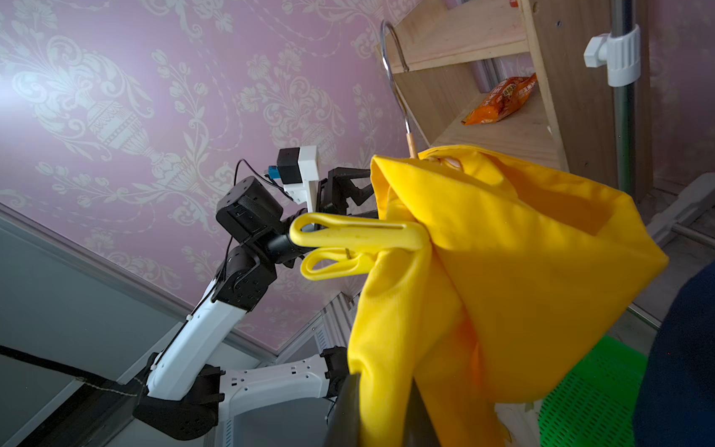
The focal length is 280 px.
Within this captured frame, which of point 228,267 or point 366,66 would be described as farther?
point 366,66

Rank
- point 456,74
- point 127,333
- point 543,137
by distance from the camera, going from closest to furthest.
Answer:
point 543,137
point 456,74
point 127,333

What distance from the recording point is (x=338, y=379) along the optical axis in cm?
57.0

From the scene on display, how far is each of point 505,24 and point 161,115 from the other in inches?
25.32

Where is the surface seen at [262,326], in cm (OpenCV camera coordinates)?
(-29.1, 29.8, 89.5)

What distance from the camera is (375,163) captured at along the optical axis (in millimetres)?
141

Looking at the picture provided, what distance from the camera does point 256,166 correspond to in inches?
27.36

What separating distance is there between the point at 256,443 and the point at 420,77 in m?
0.998

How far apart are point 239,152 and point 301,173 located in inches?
15.97

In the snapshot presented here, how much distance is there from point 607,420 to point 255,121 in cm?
81.8

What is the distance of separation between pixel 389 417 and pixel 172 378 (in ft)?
1.596

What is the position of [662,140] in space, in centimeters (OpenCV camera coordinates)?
(58.6, -14.8, 50.5)

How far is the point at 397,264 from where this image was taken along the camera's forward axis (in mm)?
94

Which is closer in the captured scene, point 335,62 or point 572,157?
point 572,157

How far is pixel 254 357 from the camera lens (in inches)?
35.60

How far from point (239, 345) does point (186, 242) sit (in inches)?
13.26

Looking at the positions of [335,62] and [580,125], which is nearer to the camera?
[580,125]

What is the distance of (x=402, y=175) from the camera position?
116 millimetres

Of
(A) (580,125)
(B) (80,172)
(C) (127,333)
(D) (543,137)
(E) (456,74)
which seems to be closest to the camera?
(A) (580,125)

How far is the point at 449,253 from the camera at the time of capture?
104mm

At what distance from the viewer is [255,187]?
15.23 inches

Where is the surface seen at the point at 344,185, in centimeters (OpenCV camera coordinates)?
(-1.8, -5.3, 42.3)

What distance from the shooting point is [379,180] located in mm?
140
